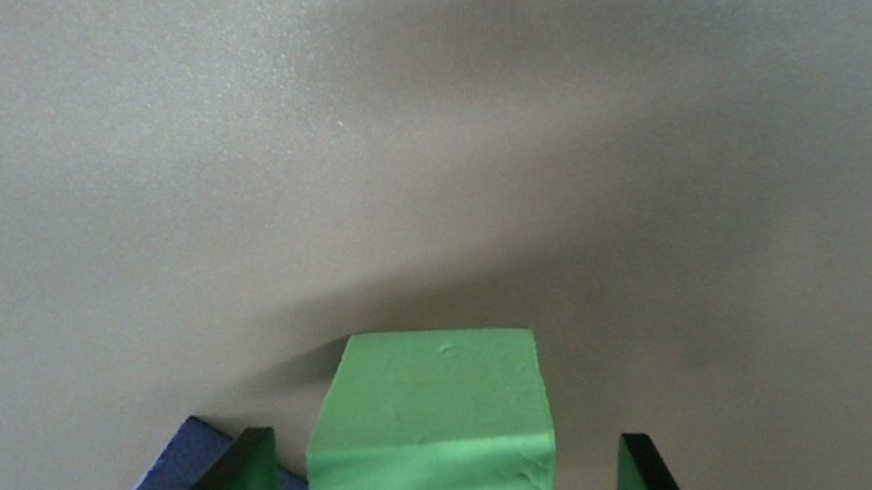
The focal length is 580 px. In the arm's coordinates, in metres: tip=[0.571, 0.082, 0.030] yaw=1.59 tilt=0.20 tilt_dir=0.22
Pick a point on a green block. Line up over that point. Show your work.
Green block: at (430, 457)
Where the gripper would land: (447, 462)
Error right in the image: about -0.003 m
Error up in the image: about 0.019 m
Image right, in the arm's axes = (cos(yaw), sin(yaw)) = (cos(1.59), sin(1.59)) = (-0.019, 1.000)
Image up, in the arm's axes = (-sin(yaw), cos(yaw)) = (-1.000, -0.019)
Move = error right * image right + error up * image up = -0.003 * (-0.019, 1.000) + 0.019 * (-1.000, -0.019) = (-0.019, -0.003) m
New position = tip + move = (0.571, 0.082) + (-0.019, -0.003) = (0.552, 0.079) m
Length of the move = sqrt((-0.019)^2 + (-0.003)^2) = 0.019 m
Lined up before moving (within 0.02 m)? 0.019 < 0.02, so yes
